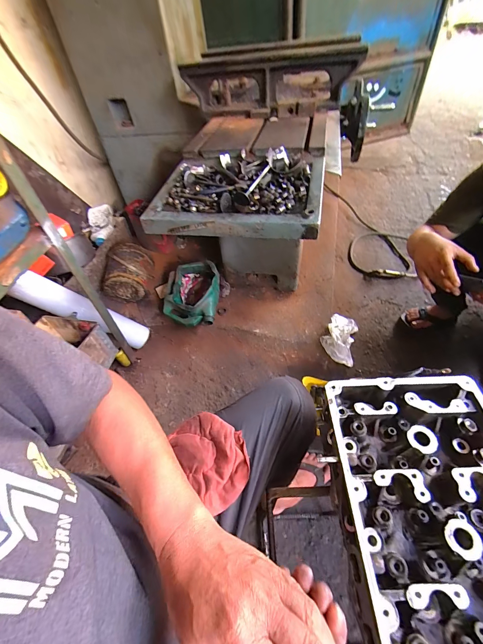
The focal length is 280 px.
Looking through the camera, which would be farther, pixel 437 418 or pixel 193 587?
pixel 437 418

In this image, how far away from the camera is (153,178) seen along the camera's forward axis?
1.34 meters

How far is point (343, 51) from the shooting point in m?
0.83

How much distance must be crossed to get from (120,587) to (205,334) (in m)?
0.95

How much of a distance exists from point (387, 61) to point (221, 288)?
1.98 meters

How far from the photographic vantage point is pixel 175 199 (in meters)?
0.67

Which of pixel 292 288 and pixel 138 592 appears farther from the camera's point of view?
pixel 292 288

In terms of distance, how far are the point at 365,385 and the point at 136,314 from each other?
104.0 centimetres

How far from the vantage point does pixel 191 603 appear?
0.677 ft

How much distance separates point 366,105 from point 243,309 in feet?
2.91

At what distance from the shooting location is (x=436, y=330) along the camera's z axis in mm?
1092

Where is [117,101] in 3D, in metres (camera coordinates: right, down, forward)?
(-0.500, -0.893, 1.129)

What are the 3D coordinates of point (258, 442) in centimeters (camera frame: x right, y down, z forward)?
(2.8, 19.4, 45.0)

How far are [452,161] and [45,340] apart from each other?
2.89 meters

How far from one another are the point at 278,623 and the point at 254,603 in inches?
0.74

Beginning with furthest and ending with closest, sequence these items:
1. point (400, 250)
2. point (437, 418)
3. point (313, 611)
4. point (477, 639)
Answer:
point (400, 250), point (437, 418), point (477, 639), point (313, 611)

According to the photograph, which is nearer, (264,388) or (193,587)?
(193,587)

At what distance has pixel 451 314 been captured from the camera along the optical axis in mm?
1104

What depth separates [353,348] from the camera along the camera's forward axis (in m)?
1.11

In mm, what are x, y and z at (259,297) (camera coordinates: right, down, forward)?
(79, -107, 1243)

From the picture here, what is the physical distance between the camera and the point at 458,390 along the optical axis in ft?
1.36

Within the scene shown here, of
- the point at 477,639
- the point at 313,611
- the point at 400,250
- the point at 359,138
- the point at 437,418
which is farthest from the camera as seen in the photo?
the point at 400,250

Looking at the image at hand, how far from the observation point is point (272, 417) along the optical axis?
466 millimetres
